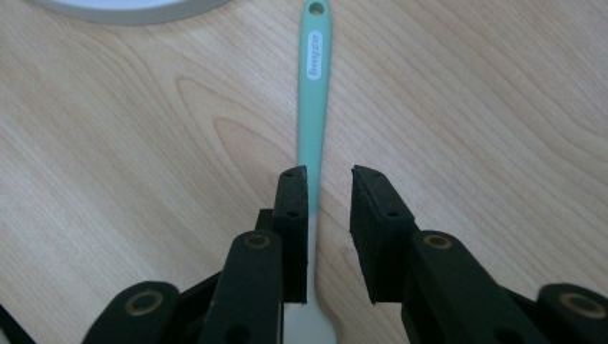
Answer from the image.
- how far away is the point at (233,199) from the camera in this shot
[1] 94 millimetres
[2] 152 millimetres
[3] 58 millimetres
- 2
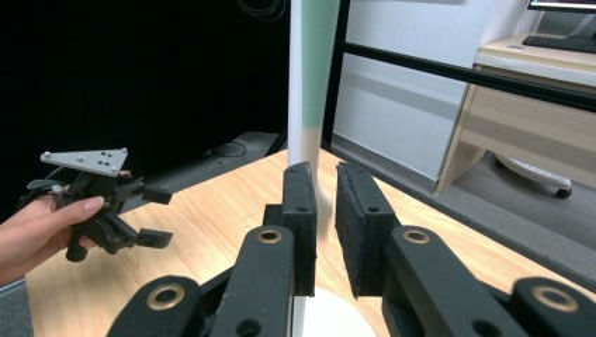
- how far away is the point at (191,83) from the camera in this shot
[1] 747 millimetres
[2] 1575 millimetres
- 2
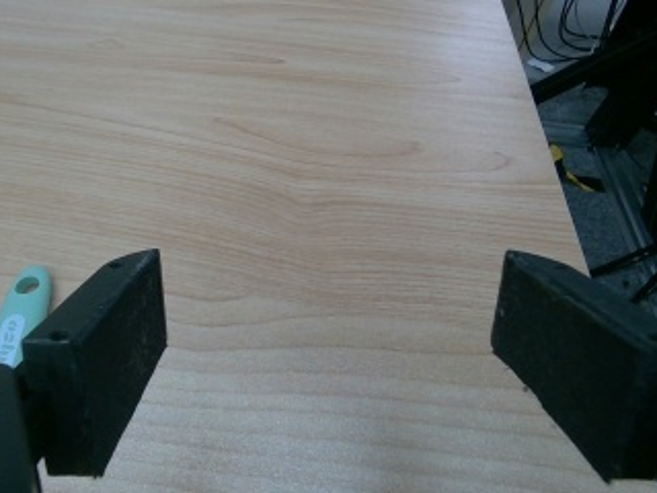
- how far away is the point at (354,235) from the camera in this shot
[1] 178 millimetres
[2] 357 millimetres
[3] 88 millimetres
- 1
